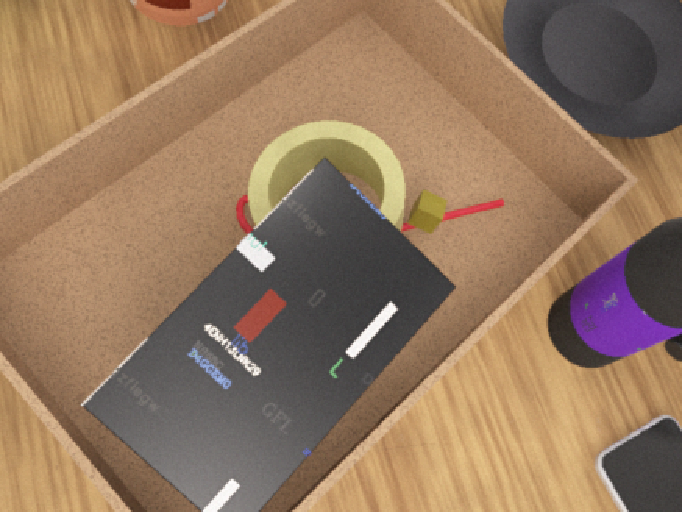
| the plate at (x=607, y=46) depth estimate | 0.611 m |
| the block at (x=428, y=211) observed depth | 0.506 m |
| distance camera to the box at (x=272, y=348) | 0.361 m |
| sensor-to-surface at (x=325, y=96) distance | 0.558 m |
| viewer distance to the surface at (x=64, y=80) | 0.537 m |
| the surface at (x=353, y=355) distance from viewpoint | 0.369 m |
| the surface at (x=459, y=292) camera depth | 0.514 m |
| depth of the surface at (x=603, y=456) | 0.481 m |
